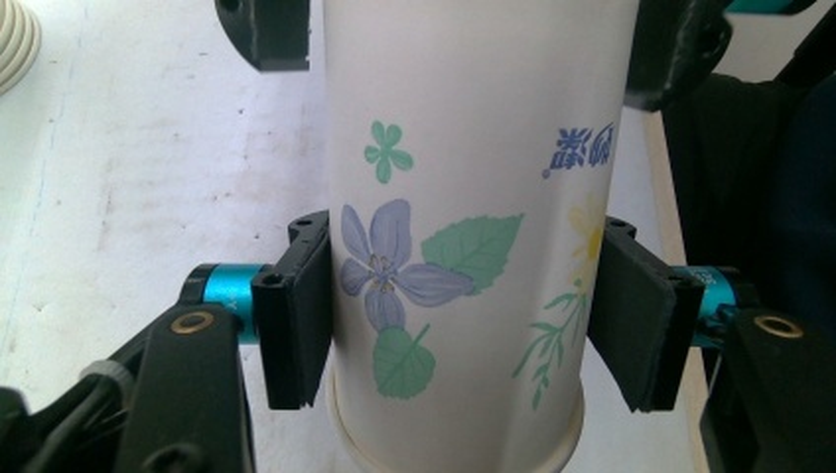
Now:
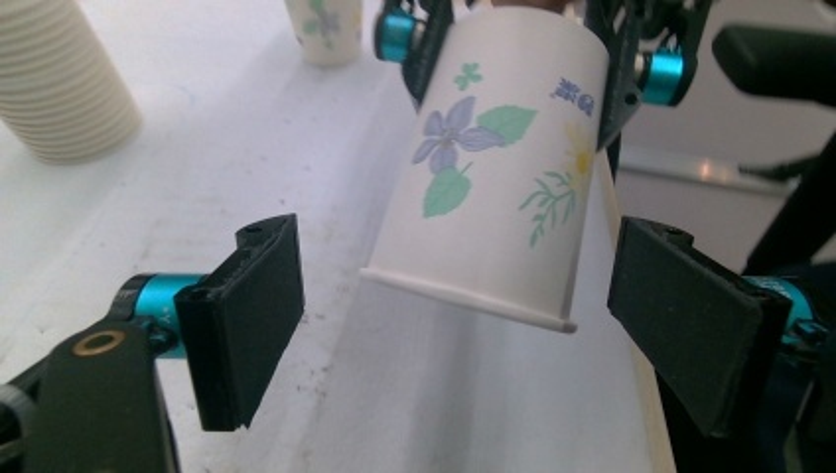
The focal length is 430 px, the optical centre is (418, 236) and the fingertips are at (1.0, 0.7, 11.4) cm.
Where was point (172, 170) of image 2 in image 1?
[101, 91]
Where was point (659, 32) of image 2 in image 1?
out of view
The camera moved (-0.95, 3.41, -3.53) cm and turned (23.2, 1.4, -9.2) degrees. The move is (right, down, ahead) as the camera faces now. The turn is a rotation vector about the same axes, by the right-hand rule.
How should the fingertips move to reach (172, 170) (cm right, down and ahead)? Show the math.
Same point in image 1: (101, 91)
Lens distortion: small
With the camera's turn undone = (101, 91) rotated by (-23.2, -1.4, 9.2) degrees = (120, 222)
Shift in x = 120 − 172 = -52 px
Pixels from centre = 120 − 418 = -298 px
Depth = (focal length × move right − pixels from centre × move ahead) ÷ shift = (430 × (-0.95) − (-298) × (-3.53)) ÷ (-52) = (-408.5 − 1051.94) ÷ (-52) = -1460.44 ÷ (-52) = 28.1 cm
Right of the camera = (x − centre x) × depth ÷ focal length = (172 − 418) × 28.1 ÷ 430 = -16.1 cm
Down from the camera = (y − centre y) × depth ÷ focal length = (170 − 236) × 28.1 ÷ 430 = -4.3 cm
From the fingertips = (right, down, depth) − fingertips = (-16.1, -4.3, 28.1) − (1.0, 0.7, 11.4) = (-17.1, -5.0, 16.7) cm
Is that point where the fingertips would close? no
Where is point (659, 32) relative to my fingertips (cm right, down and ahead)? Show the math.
Same point in image 1: out of view, so can't triangulate
Estimated depth ≈ 13.4 cm
Right of the camera = (x − centre x) × depth ÷ focal length = (659 − 418) × 13.4 ÷ 430 = 7.5 cm
Down from the camera = (y − centre y) × depth ÷ focal length = (32 − 236) × 13.4 ÷ 430 = -6.4 cm
From the fingertips = (right, down, depth) − fingertips = (7.5, -6.4, 13.4) − (1.0, 0.7, 11.4) = (6.5, -7.1, 2.0) cm
Is that point where the fingertips would close? no
